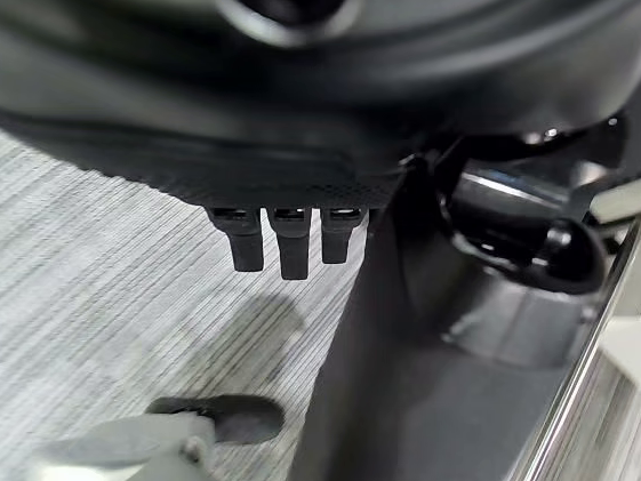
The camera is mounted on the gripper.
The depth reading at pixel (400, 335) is six centimetres.
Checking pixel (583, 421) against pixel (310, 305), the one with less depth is pixel (310, 305).
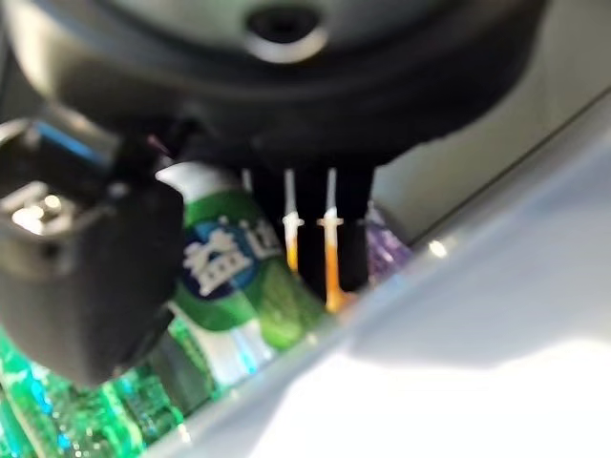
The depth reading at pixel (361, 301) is seven centimetres.
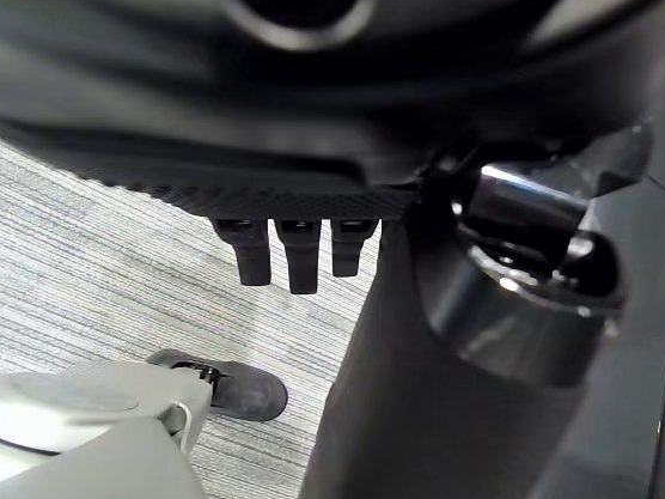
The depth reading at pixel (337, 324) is sixty centimetres.
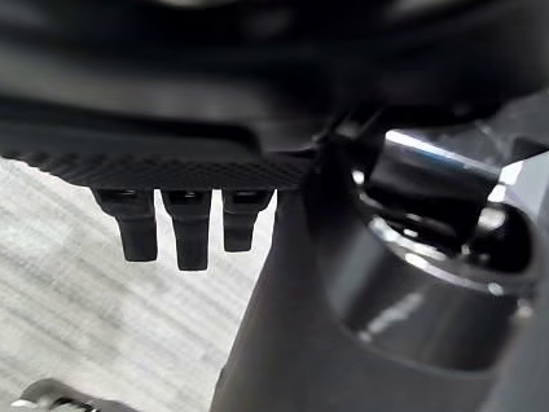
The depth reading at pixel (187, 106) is six centimetres.
